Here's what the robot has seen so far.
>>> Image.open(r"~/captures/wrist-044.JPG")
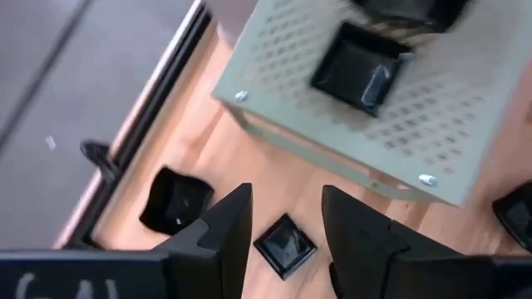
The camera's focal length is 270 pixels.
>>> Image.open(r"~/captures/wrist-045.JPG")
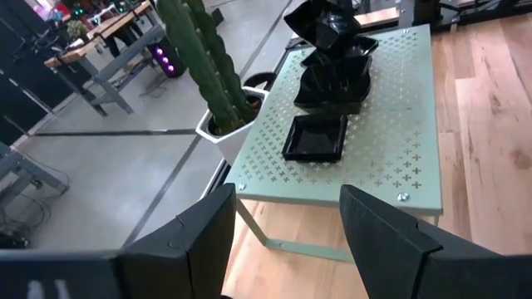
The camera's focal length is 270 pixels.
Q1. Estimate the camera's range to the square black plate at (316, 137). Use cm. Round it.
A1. 31 cm

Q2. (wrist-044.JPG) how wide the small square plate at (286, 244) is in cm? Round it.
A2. 6 cm

